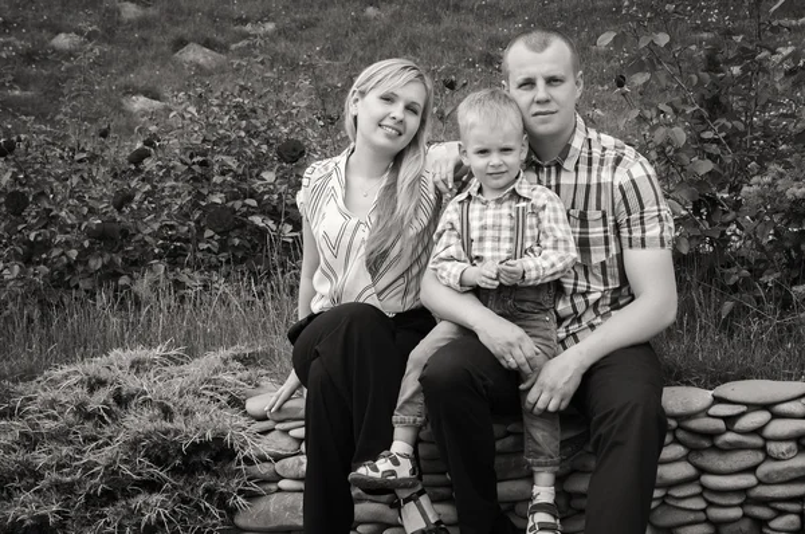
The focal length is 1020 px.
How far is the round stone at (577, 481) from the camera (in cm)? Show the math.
Endpoints: (563, 483), (589, 483)
Actual size ≈ 8.4 cm
Apparent size = 589 - 563 = 26 px
Depth = focal length · actual size / apparent size = 1020 · 8.4 / 26 = 329.5 cm
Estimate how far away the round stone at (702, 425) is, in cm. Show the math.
Endpoints: (679, 423), (726, 428)
Actual size ≈ 14.9 cm
Apparent size = √((726 - 679)² + (428 - 423)²) = 47 px
Depth = focal length · actual size / apparent size = 1020 · 14.9 / 47 = 323.4 cm
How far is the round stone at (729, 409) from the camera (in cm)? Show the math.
Endpoints: (707, 410), (747, 410)
Actual size ≈ 12.4 cm
Apparent size = 747 - 707 = 40 px
Depth = focal length · actual size / apparent size = 1020 · 12.4 / 40 = 316.2 cm
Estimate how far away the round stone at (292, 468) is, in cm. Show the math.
Endpoints: (274, 467), (306, 467)
Actual size ≈ 11.2 cm
Apparent size = 306 - 274 = 32 px
Depth = focal length · actual size / apparent size = 1020 · 11.2 / 32 = 357.0 cm
